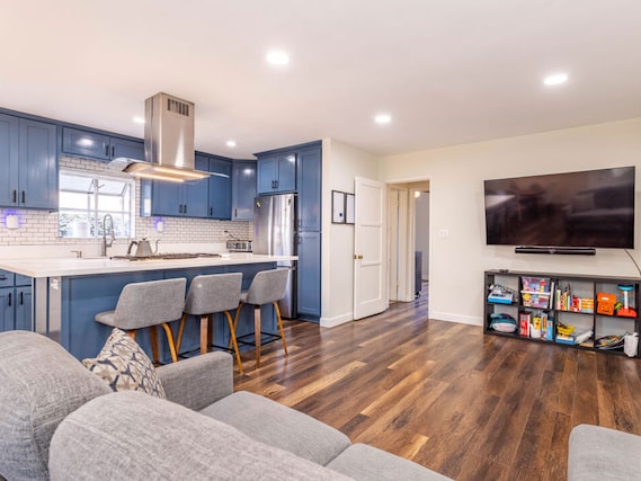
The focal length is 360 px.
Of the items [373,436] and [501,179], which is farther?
[501,179]

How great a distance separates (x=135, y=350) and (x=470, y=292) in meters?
4.36

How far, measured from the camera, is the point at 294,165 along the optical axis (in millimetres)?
5052

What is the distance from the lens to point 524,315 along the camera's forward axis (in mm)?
4076

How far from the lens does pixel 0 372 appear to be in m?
0.86

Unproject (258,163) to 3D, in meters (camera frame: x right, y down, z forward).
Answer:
(-0.94, -1.17, 5.52)

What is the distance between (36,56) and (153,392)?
2.80 meters

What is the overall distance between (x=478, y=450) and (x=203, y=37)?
299cm

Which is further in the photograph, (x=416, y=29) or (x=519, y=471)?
(x=416, y=29)

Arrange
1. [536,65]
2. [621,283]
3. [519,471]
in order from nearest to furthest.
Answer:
[519,471], [536,65], [621,283]

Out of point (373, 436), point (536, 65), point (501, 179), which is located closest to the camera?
point (373, 436)

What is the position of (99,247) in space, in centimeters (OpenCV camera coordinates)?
(-281, 9, 471)

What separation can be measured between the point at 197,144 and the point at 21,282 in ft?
8.50

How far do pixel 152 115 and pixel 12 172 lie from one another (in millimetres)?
1770

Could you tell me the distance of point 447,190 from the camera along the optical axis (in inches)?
194

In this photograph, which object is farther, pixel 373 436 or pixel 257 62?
pixel 257 62

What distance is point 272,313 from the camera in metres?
3.99

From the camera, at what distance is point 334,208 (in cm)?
470

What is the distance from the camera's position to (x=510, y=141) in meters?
4.40

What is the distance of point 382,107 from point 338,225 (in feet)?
5.73

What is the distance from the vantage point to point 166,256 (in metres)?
3.88

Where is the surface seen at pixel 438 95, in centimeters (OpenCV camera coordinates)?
(106, -130, 316)

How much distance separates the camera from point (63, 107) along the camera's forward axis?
370cm
